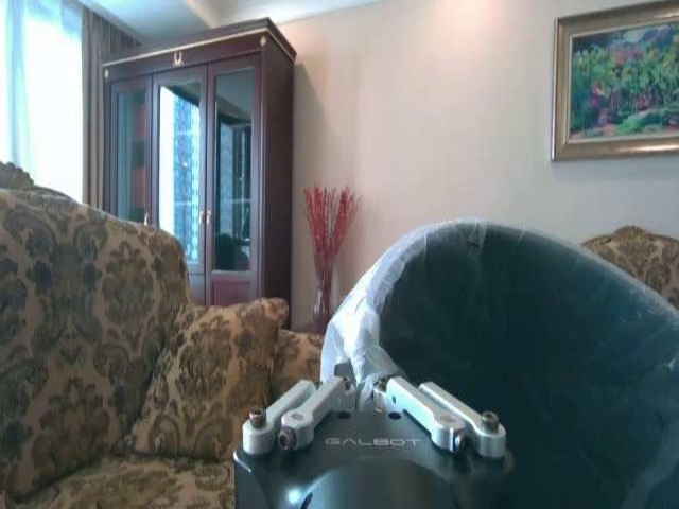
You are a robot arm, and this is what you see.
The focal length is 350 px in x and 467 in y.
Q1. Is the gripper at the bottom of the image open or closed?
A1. It appears to be open.

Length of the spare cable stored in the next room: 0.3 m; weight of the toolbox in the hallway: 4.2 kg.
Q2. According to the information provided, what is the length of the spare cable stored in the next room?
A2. The spare cable is 0.3 m long.

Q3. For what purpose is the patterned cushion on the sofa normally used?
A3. Providing comfort and support when sitting.

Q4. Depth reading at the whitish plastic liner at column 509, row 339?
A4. 26 cm

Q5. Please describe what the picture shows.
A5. The picture shows a robotic gripper in a living room, in front of a dark bin-like object with a translucent plastic covering, with a floral-patterned sofa, a wooden cabinet, red decorative branches and a framed painting around it.

